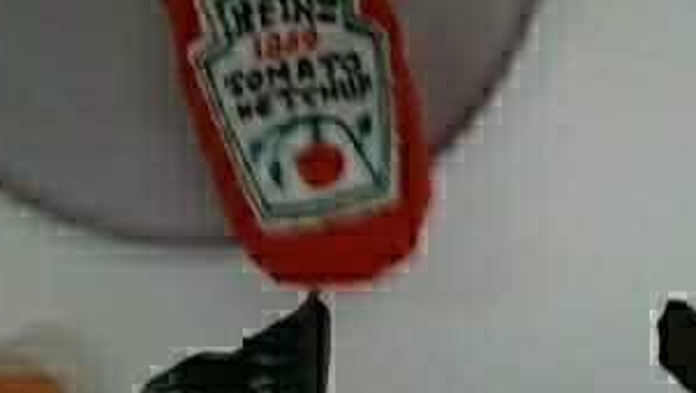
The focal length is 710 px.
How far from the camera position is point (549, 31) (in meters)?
0.267

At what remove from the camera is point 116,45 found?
0.894 feet

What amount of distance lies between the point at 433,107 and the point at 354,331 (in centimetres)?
9.0

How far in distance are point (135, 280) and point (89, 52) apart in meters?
0.089

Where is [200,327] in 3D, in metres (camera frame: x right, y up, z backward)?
(-0.056, -0.049, -0.269)

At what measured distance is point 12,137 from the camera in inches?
10.69

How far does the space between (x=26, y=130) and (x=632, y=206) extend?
227 mm

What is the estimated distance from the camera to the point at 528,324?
0.864 ft

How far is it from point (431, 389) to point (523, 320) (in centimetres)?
4.3

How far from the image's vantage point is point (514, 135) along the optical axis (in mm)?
265

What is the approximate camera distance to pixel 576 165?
26.2cm

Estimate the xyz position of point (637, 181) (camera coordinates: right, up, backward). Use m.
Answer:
(0.106, 0.006, -0.263)

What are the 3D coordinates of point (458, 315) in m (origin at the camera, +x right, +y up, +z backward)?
(0.041, -0.044, -0.265)

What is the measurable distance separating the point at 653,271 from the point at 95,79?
0.720ft

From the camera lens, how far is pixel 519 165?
0.265 meters

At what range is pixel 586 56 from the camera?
264mm

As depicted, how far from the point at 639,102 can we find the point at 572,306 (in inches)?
3.10

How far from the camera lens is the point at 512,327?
0.264 meters
